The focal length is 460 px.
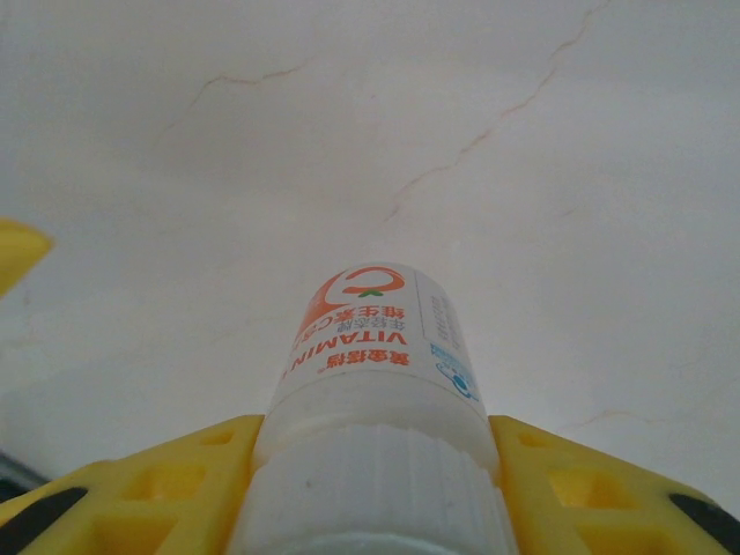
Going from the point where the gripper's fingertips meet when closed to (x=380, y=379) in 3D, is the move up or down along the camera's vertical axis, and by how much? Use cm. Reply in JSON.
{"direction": "up", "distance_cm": 1.8}

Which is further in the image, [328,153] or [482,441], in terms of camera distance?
[328,153]

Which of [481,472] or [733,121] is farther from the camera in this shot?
[733,121]

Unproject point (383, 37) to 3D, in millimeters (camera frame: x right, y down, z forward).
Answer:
(9, -136, 256)

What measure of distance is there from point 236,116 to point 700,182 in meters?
0.27

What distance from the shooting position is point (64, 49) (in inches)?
13.77

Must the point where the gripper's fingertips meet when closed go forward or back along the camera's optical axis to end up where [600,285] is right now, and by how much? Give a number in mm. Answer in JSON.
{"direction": "forward", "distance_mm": 143}

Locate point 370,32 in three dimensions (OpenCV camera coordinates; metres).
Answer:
(0.002, -0.140, 0.258)

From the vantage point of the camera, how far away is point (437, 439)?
6.5 cm

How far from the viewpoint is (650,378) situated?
236 millimetres

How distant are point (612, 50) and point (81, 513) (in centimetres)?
26.1

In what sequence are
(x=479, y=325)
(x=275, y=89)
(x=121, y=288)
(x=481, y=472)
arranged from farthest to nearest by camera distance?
(x=121, y=288), (x=275, y=89), (x=479, y=325), (x=481, y=472)

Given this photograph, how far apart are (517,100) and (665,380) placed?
0.17m

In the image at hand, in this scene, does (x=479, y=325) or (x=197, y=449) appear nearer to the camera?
(x=197, y=449)

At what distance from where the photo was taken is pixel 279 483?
0.06 metres

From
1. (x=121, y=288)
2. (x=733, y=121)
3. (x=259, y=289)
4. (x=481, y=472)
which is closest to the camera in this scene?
(x=481, y=472)

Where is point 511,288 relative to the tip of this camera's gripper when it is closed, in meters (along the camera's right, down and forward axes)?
(0.079, -0.028, 0.161)

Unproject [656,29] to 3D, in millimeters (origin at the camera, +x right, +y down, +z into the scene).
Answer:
(133, -115, 208)

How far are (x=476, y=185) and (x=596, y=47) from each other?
0.09 m

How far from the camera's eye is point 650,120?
0.706 feet

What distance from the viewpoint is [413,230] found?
10.65 inches

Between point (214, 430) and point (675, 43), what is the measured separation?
0.817ft

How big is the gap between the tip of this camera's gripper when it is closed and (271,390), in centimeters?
25.6

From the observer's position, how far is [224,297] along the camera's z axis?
0.34 meters

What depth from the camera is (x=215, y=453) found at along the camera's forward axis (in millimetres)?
74

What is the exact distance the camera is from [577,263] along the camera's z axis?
23.9 cm

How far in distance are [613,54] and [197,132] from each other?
10.15 inches
